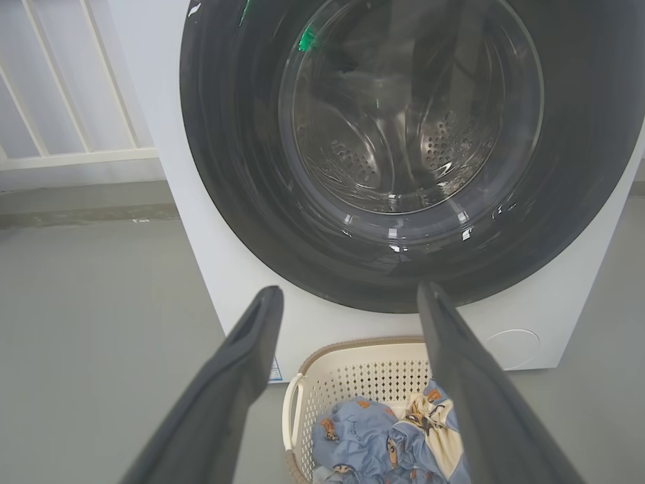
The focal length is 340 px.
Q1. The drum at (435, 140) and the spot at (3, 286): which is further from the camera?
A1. spot at (3, 286)

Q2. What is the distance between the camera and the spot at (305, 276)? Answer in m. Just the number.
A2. 0.461

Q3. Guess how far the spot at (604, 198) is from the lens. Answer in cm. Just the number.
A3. 35.2

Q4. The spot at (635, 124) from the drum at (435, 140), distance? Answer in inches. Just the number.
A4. 8.4

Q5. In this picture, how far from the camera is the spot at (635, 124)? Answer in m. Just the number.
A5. 0.309

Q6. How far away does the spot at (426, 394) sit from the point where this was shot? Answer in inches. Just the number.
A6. 20.5

